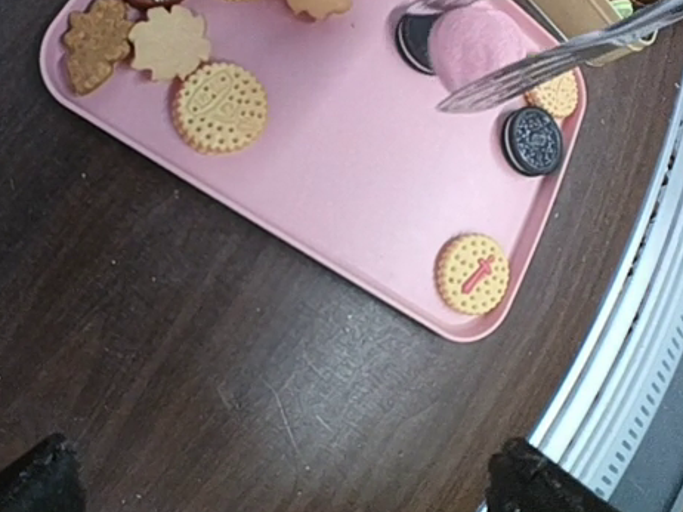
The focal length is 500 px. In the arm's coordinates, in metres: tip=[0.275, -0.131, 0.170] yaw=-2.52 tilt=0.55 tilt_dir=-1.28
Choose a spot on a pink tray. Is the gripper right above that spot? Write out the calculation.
Pink tray: pixel (357, 185)
Where the gripper would land: (224, 345)
Gap right in the picture ≈ 0.072 m
Gap up in the picture ≈ 0.086 m
Picture right, in the arm's axes = (cos(yaw), sin(yaw)) = (cos(-2.52), sin(-2.52)) = (-0.813, -0.582)
Picture up, in the arm's axes = (-sin(yaw), cos(yaw)) = (0.582, -0.813)
Move = gap right * picture right + gap up * picture up = 0.072 * (-0.813, -0.582) + 0.086 * (0.582, -0.813) = (-0.008, -0.112) m
Target = tip + move = (0.275, -0.131) + (-0.008, -0.112) = (0.267, -0.243) m
Distance to move = sqrt((-0.008)^2 + (-0.112)^2) = 0.112 m
Lined up (within 0.02 m)? 0.112 >= 0.02, so no
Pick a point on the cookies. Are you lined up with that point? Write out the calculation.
Cookies: pixel (221, 107)
Where the gripper would land: (224, 345)
Gap right in the picture ≈ -0.005 m
Gap up in the picture ≈ 0.122 m
Picture right, in the arm's axes = (cos(yaw), sin(yaw)) = (cos(-2.52), sin(-2.52)) = (-0.813, -0.582)
Picture up, in the arm's axes = (-sin(yaw), cos(yaw)) = (0.582, -0.813)
Move = gap right * picture right + gap up * picture up = -0.005 * (-0.813, -0.582) + 0.122 * (0.582, -0.813) = (0.075, -0.096) m
Target = tip + move = (0.275, -0.131) + (0.075, -0.096) = (0.350, -0.227) m
Distance to move = sqrt(0.075^2 + (-0.096)^2) = 0.122 m
Lined up (within 0.02 m)? 0.122 >= 0.02, so no
